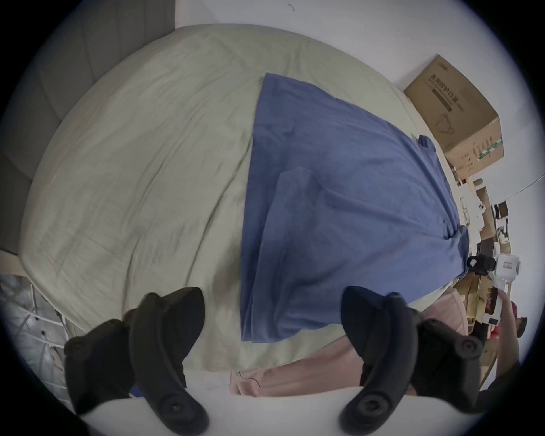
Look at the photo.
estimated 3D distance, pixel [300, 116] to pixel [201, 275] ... 22.5 centimetres
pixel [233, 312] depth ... 11.4 centimetres
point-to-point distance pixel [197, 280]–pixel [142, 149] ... 15.3 centimetres
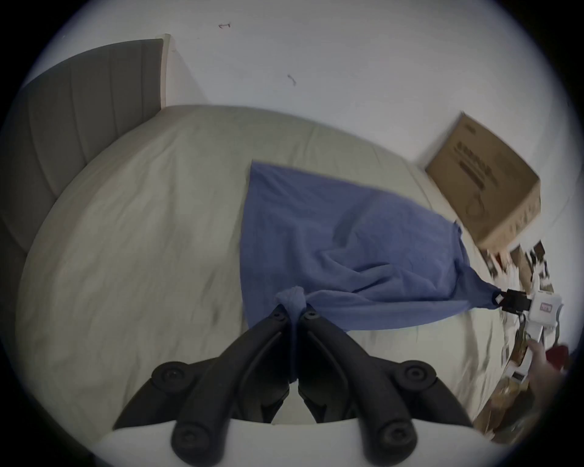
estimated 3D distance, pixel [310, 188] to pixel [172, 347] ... 31.0 centimetres
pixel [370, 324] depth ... 17.8 centimetres
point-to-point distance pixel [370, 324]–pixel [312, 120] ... 80.3 centimetres
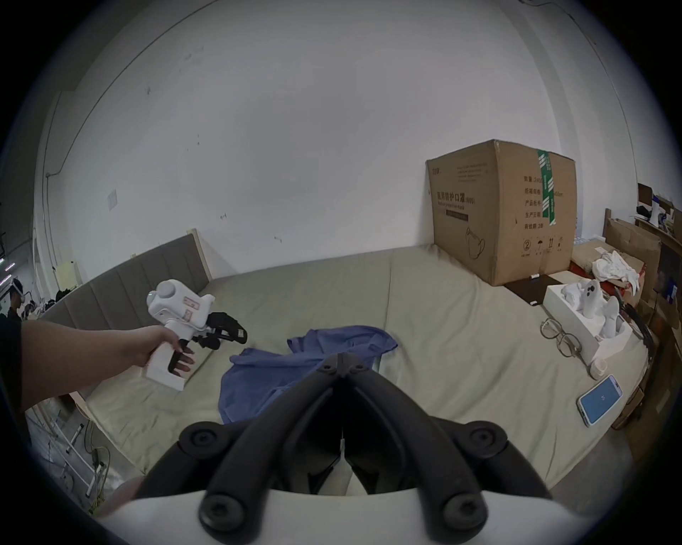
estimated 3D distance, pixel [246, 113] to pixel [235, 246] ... 85.2 centimetres
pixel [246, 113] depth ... 86.4 centimetres
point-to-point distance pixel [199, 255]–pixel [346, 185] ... 106.2 centimetres
